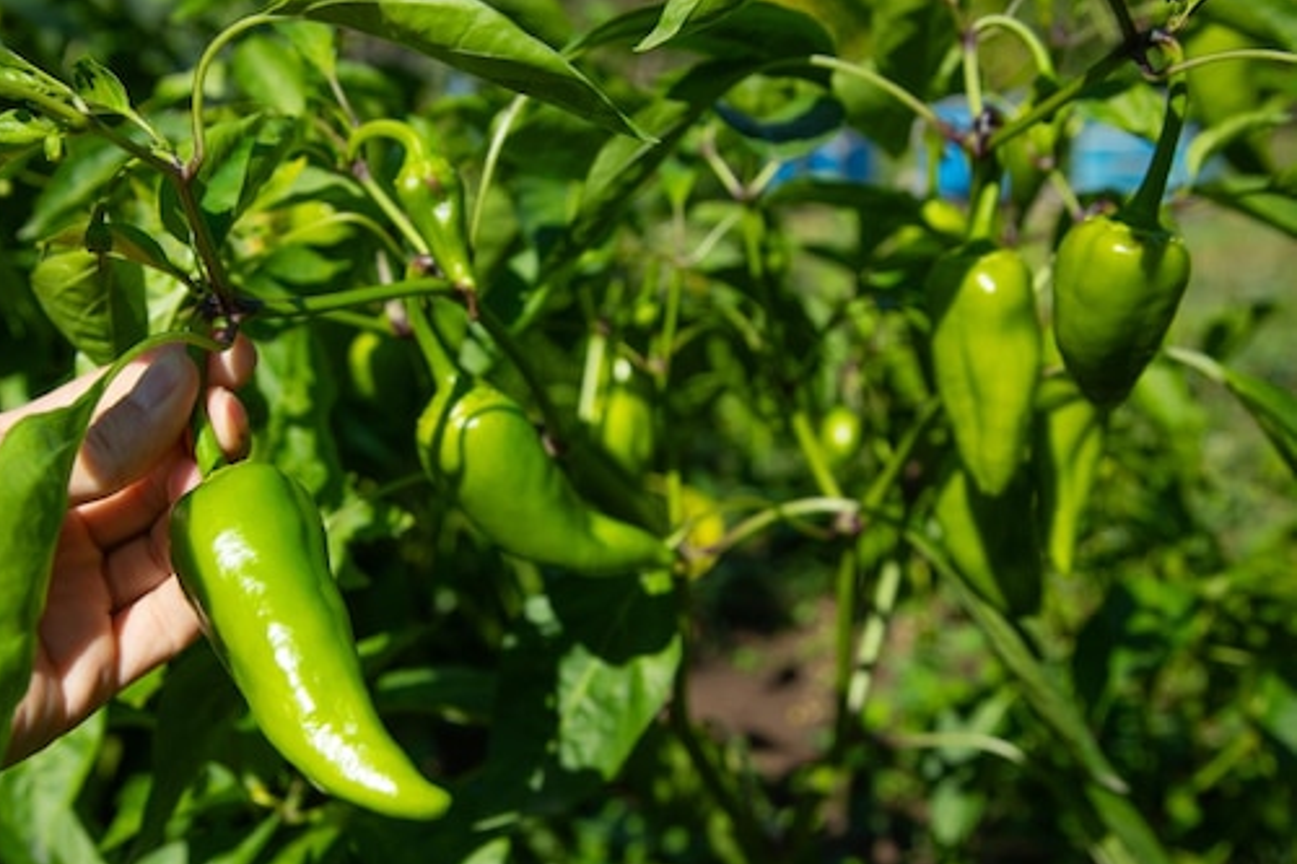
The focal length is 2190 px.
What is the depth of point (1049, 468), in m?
0.731
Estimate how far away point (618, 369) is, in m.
0.782
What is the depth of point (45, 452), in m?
0.501
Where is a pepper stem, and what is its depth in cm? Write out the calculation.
Position in the image: (1160, 159)
Edge pixels: (1140, 227), (1176, 45)
Span in the image = sqrt((1176 - 1140)^2 + (227 - 45)^2) = 186 px
Actual span ≈ 5.2 cm
Depth = focal length * actual span / span in the image = 2190 * 5.2 / 186 = 61.2 cm
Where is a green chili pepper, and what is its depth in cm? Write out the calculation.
Position in the image: (291, 636)
Edge pixels: (208, 478), (390, 816)
Span in the image = sqrt((390 - 208)^2 + (816 - 478)^2) = 384 px
Actual span ≈ 9.7 cm
Depth = focal length * actual span / span in the image = 2190 * 9.7 / 384 = 55.3 cm
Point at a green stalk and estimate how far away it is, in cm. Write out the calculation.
Position in the image: (351, 299)
Edge pixels: (255, 315), (450, 284)
Span in the image = sqrt((450 - 255)^2 + (315 - 284)^2) = 197 px
Actual span ≈ 5.2 cm
Depth = focal length * actual span / span in the image = 2190 * 5.2 / 197 = 57.8 cm
